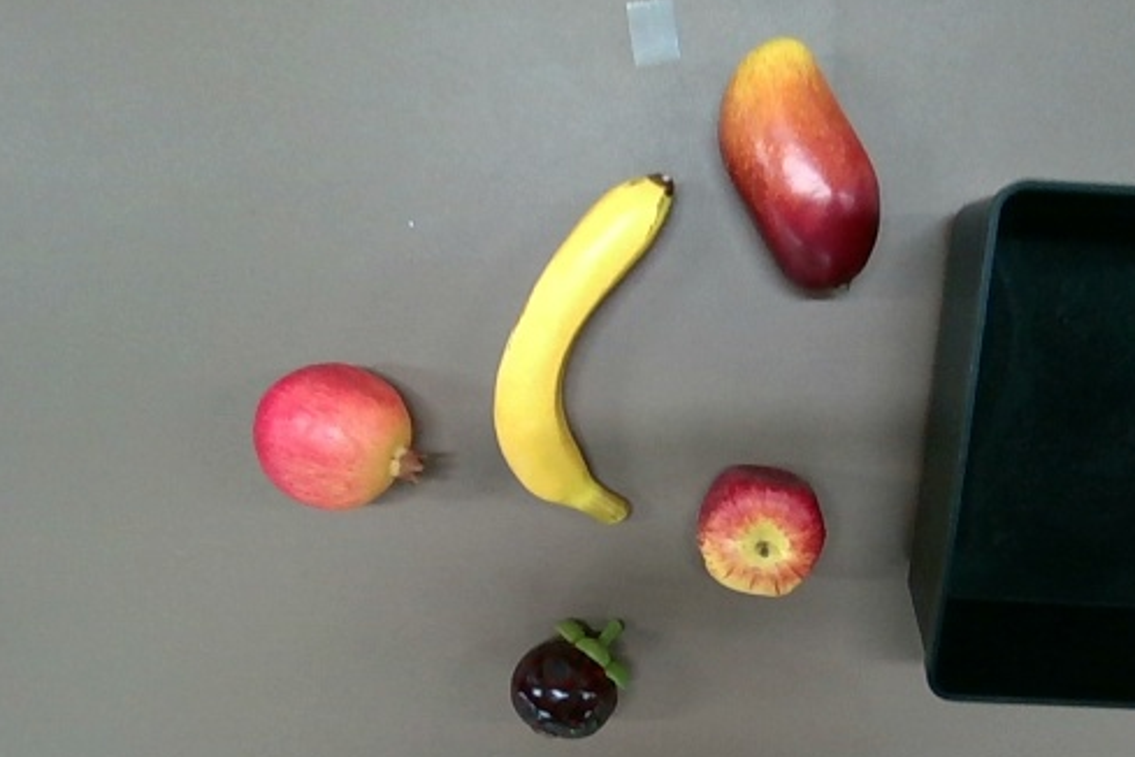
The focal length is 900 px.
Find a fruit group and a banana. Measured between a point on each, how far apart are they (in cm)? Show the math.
Fruit group: at (799, 161), depth ≈ 42.6 cm
Banana: at (618, 228), depth ≈ 45.5 cm
Gap in the image plane ≈ 9.1 cm
Depth gap = 45.5 - 42.6 = 2.9 cm
Straight-line distance = √(gap in the image plane² + depth gap²) = √(9.1² + 2.9²) = 9.6 cm
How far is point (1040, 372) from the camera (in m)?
0.502
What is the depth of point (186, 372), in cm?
50.9
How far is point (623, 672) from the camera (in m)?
0.534
